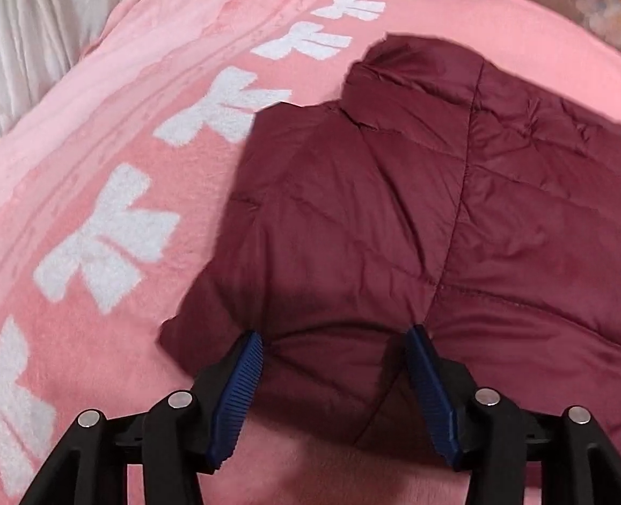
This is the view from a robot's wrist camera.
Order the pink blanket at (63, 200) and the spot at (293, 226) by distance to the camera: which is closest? spot at (293, 226)
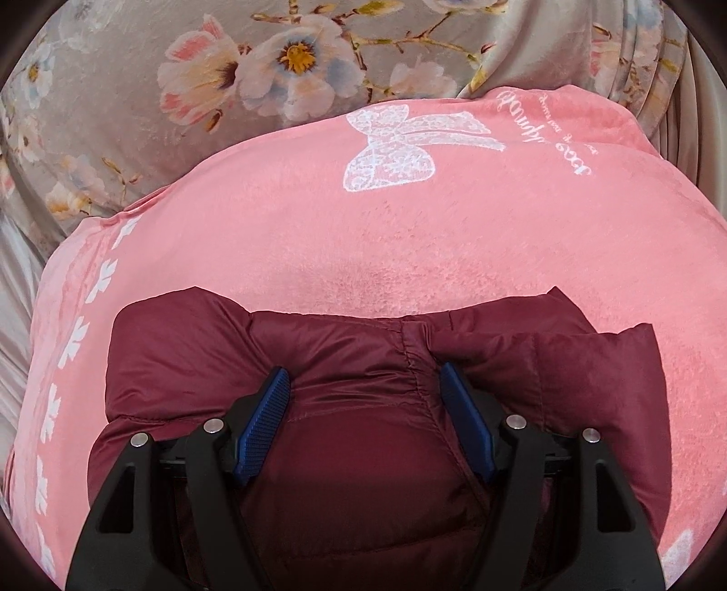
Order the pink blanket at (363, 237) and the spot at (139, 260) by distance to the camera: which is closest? pink blanket at (363, 237)
